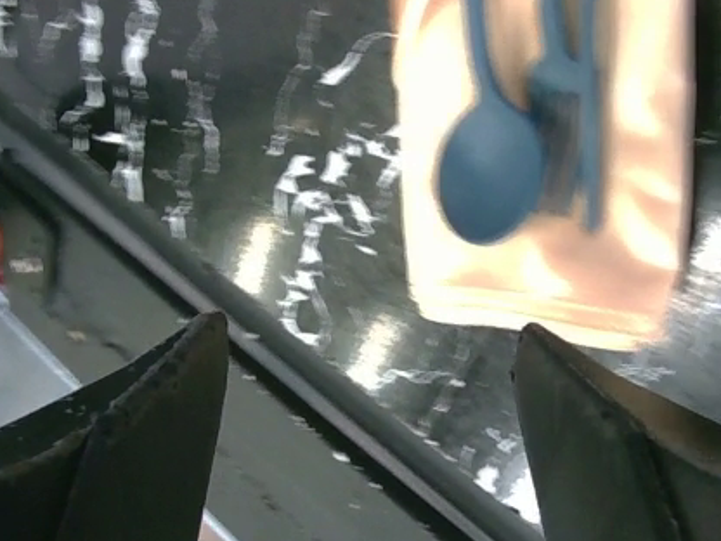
- Is pixel x=713, y=432 less than 7 in from the camera? Reply YES or NO.
- YES.
- Which is farther away in this picture, pixel x=335, y=196 or pixel x=118, y=408? Use a full sentence.
- Of the two, pixel x=335, y=196 and pixel x=118, y=408, the farther is pixel x=335, y=196.
- Work out how far pixel x=58, y=332 is from the camera's viewpoint. Use inches. Use a full sentence.
- The camera sees pixel x=58, y=332 at a depth of 17.6 in.
- what's the gap in depth from pixel x=524, y=240 to pixel x=101, y=340
Use inches. Use a full sentence.
- Pixel x=101, y=340 is more remote from the camera than pixel x=524, y=240 by 8.2 in.
- I need to know: is pixel x=376, y=96 over 4 in from the camera? Reply YES or NO.
- YES.
